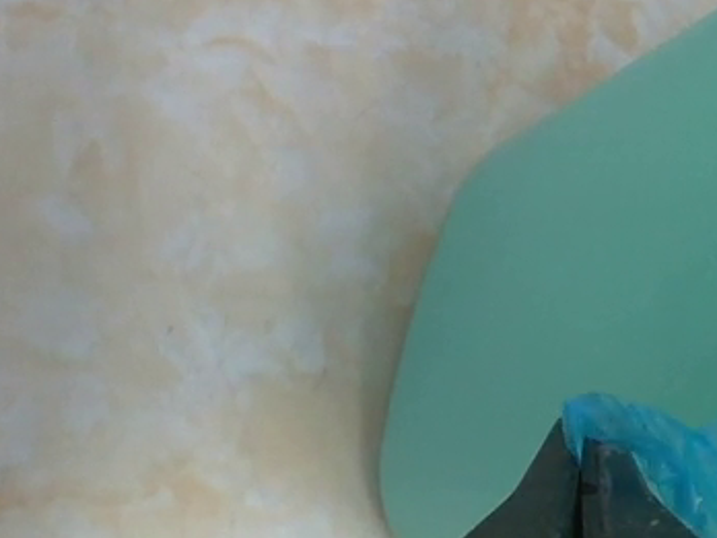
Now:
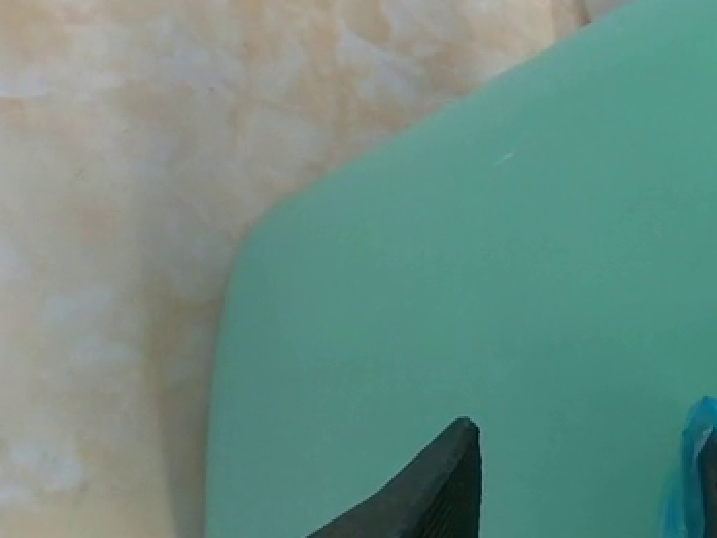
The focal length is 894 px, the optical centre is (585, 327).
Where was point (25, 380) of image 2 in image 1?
[294, 273]
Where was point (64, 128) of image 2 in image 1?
[357, 76]
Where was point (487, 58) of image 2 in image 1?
out of view
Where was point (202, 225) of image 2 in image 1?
[452, 176]
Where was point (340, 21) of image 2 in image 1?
[594, 23]
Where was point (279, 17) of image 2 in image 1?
[542, 12]
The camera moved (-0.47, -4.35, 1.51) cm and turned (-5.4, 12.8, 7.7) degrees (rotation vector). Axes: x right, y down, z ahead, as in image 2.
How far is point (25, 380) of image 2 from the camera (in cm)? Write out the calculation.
In image 1: (294, 273)
Lens distortion: small
Without the rotation = (294, 273) rotated by (5.4, -12.8, -7.7) degrees = (37, 236)
Disparity in y = 236 − 380 = -144 px
Pixels from centre = 236 − 327 = -91 px
Depth = (focal length × move down − pixels from centre × move ahead) / disparity = (894 × (-4.35) − (-91) × 1.51) / (-144) = (-3888.9 − (-137.41)) / (-144) = -3751.49 / (-144) = 26.1 cm
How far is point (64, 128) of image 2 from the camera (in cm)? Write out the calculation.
In image 1: (357, 76)
Lens distortion: small
Without the rotation = (357, 76) rotated by (5.4, -12.8, -7.7) degrees = (73, 5)
Disparity in y = 5 − 128 = -123 px
Pixels from centre = 5 − 327 = -322 px
Depth = (focal length × move down − pixels from centre × move ahead) / disparity = (894 × (-4.35) − (-322) × 1.51) / (-123) = (-3888.9 − (-486.22)) / (-123) = -3402.68 / (-123) = 27.7 cm
